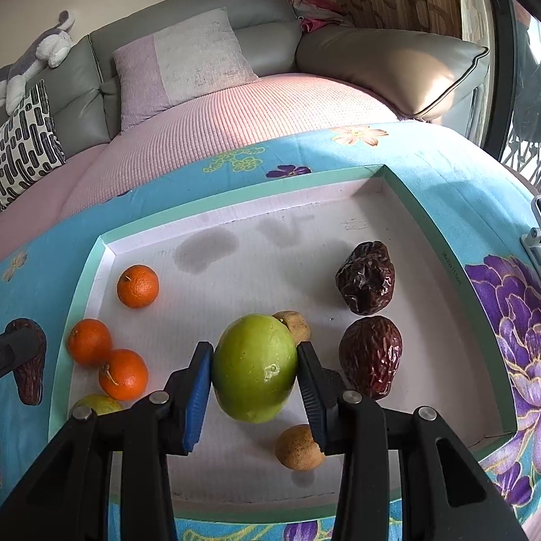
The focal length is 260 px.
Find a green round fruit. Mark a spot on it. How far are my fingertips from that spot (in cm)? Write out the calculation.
Where the fingertips would meet: at (253, 353), depth ≈ 12.9 cm
Green round fruit: at (253, 368), depth ≈ 10.0 cm
Ahead = object depth - fingertip depth = 10.0 - 12.9 = -2.9 cm
Right of the fingertips ≈ 0.0 cm
Down from the fingertips ≈ -0.2 cm
Total distance = sqrt(ahead^2 + right^2 + down^2) = sqrt((-2.9)^2 + 0.0^2 + (-0.2)^2) = 2.9 cm
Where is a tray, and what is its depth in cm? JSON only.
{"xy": [211, 203], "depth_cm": 22.4}
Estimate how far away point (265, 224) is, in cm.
22.4
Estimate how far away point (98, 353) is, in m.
0.165
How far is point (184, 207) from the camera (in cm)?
22.5
